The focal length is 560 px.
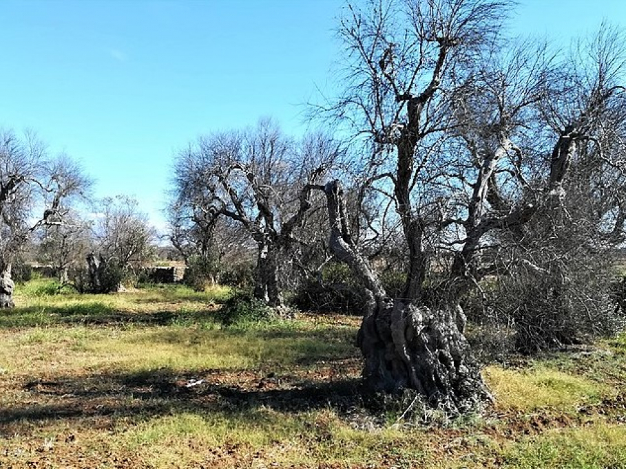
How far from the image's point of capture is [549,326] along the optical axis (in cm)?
1029

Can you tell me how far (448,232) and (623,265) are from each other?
6.35 meters

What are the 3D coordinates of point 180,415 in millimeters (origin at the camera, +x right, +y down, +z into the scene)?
(-1543, 2108, 6438)

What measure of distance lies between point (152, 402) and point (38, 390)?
2045 millimetres

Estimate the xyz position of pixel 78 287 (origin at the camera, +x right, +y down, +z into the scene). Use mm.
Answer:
(-10777, 2457, 25272)

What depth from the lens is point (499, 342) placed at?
8.41 m

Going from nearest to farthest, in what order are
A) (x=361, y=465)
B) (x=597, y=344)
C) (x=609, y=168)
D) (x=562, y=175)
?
(x=361, y=465)
(x=562, y=175)
(x=609, y=168)
(x=597, y=344)

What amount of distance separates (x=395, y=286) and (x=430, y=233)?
641 cm

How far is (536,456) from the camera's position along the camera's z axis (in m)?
5.02

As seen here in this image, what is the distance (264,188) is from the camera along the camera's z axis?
16.1 metres

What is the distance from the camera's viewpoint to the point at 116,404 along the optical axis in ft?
22.7

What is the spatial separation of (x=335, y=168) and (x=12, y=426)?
554 cm

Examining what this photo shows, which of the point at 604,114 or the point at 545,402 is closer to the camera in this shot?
the point at 545,402

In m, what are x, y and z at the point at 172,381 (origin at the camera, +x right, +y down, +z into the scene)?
(-2.13, 2.23, 8.35)

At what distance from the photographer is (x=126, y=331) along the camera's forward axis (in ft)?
45.8

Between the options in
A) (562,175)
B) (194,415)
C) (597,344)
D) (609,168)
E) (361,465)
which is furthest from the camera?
(597,344)

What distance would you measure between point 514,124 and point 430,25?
6.27 ft

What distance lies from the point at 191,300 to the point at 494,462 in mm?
18812

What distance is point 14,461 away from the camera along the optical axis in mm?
4946

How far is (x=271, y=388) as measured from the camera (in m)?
7.82

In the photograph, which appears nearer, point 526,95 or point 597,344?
point 526,95

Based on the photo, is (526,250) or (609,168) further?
(609,168)

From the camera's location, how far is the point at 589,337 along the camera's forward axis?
11.4m
